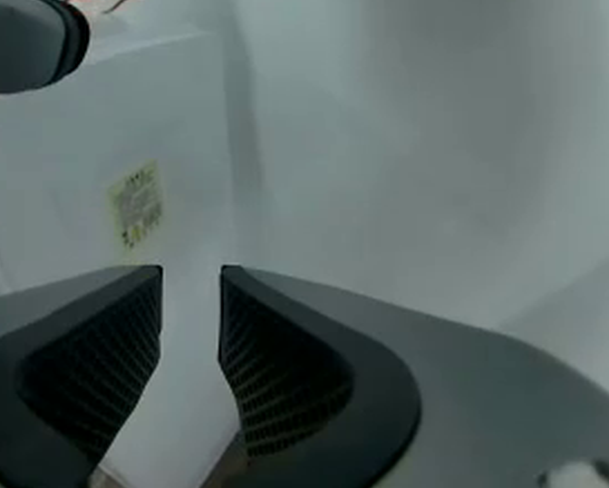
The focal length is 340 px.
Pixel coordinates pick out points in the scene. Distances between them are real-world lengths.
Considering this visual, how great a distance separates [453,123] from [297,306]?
333 millimetres

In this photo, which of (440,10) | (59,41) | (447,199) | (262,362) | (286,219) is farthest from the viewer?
(286,219)

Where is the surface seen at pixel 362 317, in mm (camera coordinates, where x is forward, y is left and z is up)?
(94, -15, -19)

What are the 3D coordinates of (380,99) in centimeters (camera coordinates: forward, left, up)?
(35.1, -8.7, 14.6)

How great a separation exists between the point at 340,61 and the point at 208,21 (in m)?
0.155

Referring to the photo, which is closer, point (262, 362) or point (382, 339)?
point (382, 339)

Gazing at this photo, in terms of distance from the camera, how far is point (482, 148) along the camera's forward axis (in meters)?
0.368

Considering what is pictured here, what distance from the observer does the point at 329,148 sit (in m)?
0.398

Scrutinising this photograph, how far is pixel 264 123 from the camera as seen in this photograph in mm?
389

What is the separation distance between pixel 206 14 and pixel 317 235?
0.317 m

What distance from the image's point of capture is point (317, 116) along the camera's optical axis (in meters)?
0.374

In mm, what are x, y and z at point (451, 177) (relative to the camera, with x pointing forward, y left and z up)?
(395, -168, 65)

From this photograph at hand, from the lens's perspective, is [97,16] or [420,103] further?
[420,103]

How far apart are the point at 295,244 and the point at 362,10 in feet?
1.025

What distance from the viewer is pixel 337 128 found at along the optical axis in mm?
380

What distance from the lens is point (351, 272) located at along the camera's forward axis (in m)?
0.512

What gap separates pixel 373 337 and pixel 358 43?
1.044 feet

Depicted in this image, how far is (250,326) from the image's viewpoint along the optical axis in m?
0.108

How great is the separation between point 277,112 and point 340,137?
0.077 m

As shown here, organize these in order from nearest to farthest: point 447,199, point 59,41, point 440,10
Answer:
1. point 59,41
2. point 440,10
3. point 447,199

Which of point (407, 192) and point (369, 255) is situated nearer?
point (407, 192)

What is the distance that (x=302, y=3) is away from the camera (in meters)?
0.293

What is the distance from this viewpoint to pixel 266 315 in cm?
10.0
